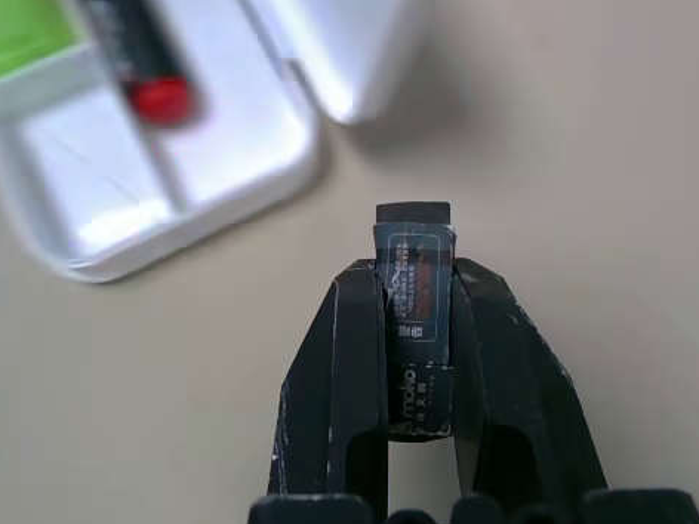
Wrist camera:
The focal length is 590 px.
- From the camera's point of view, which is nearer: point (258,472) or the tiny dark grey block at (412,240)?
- The tiny dark grey block at (412,240) is closer.
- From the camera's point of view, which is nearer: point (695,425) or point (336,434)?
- Point (336,434) is closer.
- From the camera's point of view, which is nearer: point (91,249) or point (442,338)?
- Point (442,338) is closer.
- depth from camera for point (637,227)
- About 7.0 inches.
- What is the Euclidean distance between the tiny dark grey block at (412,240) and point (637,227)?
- The distance is about 4.2 inches.
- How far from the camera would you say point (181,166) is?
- About 6.7 inches from the camera.
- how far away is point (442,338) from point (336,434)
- The distance is about 1.3 inches.
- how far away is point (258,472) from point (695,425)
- Close to 5.0 inches.
